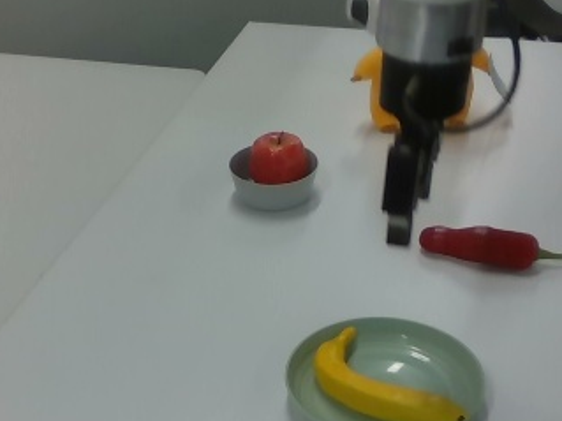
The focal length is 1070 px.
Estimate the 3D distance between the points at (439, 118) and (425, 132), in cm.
1.9
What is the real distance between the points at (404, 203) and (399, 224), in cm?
3.4
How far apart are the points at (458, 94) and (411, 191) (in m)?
0.090
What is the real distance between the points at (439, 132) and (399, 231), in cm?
9.5
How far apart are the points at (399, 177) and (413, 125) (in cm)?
4.6
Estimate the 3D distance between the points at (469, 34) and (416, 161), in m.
0.109
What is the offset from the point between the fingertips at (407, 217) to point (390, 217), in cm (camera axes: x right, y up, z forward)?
-2.6, -0.4, -5.0
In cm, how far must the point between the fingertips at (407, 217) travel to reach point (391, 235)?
5.8
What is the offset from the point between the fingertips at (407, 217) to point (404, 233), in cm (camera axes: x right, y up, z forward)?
-1.4, -1.9, -5.3
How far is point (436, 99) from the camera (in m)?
0.897
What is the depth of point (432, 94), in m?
0.894
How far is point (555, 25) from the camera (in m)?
0.767
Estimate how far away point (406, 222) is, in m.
0.950
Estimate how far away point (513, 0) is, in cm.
77.0
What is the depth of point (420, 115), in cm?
90.6
